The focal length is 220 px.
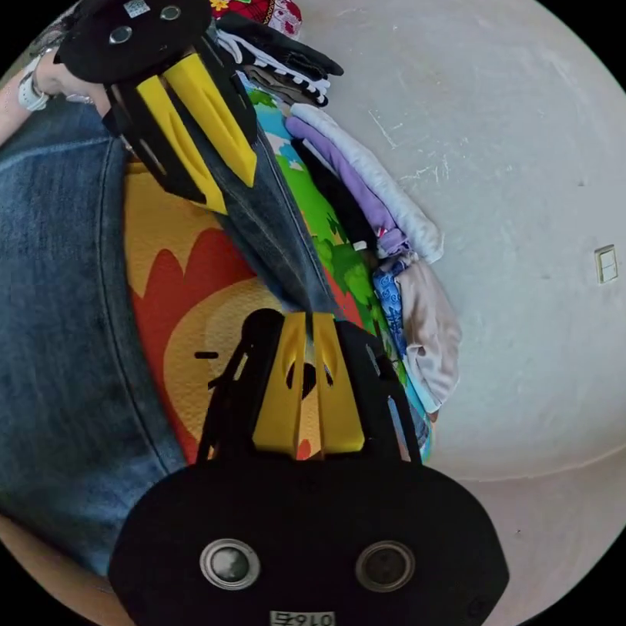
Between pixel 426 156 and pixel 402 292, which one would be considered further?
pixel 426 156

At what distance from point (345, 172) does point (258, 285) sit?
12.31 inches

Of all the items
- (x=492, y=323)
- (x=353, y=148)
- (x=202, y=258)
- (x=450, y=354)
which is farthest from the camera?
(x=492, y=323)

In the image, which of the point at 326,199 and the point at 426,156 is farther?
the point at 426,156

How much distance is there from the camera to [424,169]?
546 mm

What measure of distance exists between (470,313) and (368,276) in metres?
0.465

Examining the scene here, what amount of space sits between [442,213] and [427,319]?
409 mm

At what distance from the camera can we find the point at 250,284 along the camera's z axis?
8.90 inches

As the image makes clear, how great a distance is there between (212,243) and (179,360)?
12.2cm

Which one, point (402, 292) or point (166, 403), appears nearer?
point (166, 403)

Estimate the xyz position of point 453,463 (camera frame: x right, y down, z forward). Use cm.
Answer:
(81.0, 85.6, 90.1)

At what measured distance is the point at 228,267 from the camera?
0.212 meters

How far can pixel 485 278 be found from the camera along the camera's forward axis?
22.26 inches

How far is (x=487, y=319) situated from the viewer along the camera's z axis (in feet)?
1.976

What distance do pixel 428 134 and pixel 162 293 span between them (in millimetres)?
802

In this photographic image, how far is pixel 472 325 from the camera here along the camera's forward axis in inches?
25.34

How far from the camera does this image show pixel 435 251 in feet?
1.254

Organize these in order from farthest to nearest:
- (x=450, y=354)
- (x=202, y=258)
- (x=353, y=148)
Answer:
(x=450, y=354) > (x=353, y=148) > (x=202, y=258)

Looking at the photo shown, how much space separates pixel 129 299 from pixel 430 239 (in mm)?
476

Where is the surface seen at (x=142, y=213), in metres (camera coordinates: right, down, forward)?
(-0.163, -0.096, 0.156)

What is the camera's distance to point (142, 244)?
15.3cm

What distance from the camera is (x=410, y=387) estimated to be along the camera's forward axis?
0.479 metres

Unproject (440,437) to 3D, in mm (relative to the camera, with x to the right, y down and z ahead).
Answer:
(659, 639, 897)
